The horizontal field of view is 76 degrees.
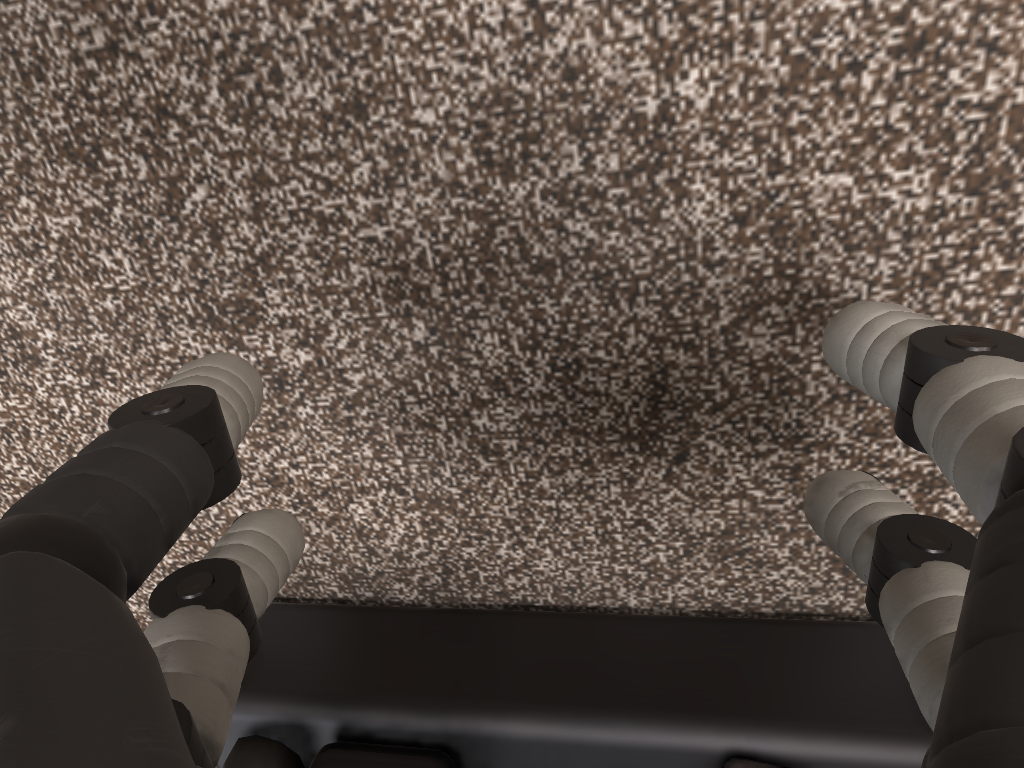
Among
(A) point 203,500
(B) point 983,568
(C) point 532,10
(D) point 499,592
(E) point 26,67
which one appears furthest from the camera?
(D) point 499,592

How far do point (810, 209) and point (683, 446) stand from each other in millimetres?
77

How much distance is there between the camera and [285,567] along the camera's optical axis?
0.137 meters

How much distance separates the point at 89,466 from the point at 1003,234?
19.5 cm

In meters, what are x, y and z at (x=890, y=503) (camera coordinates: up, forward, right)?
(-0.023, 0.125, 0.072)

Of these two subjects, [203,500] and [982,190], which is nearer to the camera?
[203,500]

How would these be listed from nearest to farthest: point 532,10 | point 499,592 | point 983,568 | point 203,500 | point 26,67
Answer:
point 983,568
point 203,500
point 532,10
point 26,67
point 499,592

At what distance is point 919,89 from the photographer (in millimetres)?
149

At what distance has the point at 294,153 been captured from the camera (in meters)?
0.182

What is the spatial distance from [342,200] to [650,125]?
0.281ft

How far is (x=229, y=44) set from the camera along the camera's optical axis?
0.171 meters

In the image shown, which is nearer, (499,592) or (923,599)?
(923,599)

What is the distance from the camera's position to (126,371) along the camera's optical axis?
229 mm

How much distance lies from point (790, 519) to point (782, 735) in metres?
0.062

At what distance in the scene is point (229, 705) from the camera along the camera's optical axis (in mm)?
106

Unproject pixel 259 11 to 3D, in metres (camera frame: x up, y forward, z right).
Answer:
(0.094, 0.166, -0.064)

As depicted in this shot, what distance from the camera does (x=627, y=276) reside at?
18.1 centimetres

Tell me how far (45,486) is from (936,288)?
0.628 ft

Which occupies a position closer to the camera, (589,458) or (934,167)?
(934,167)

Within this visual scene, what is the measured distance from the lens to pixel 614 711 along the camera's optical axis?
0.201 meters

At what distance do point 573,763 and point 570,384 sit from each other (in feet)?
0.388

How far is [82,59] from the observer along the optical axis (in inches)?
7.08

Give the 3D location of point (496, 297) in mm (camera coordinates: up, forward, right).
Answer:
(25, 191, -4)
